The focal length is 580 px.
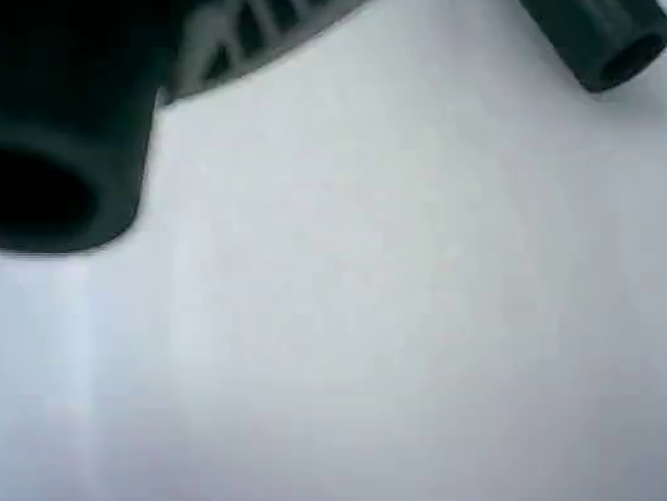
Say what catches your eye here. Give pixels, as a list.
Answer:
- black cylindrical sleeve (41, 157)

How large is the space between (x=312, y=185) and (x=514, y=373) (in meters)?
0.039

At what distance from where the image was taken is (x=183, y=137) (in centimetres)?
8.1

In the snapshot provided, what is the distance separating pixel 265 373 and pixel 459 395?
27 millimetres

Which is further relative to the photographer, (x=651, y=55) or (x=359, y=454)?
(x=651, y=55)

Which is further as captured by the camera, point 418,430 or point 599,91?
point 599,91

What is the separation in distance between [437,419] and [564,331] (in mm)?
25

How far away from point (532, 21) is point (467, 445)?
77 mm

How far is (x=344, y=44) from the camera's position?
9.4cm

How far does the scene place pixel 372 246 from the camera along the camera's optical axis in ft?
0.272

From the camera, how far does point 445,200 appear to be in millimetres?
89

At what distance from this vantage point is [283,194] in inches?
3.24

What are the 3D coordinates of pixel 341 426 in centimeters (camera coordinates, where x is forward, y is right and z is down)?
(7.3, 0.1, 2.2)

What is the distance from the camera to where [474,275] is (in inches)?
3.36

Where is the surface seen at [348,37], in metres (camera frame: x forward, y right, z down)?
(0.095, 0.002, -0.034)

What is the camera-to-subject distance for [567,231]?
93 millimetres

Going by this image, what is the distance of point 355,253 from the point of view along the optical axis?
82mm

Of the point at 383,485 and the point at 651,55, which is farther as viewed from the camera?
the point at 651,55
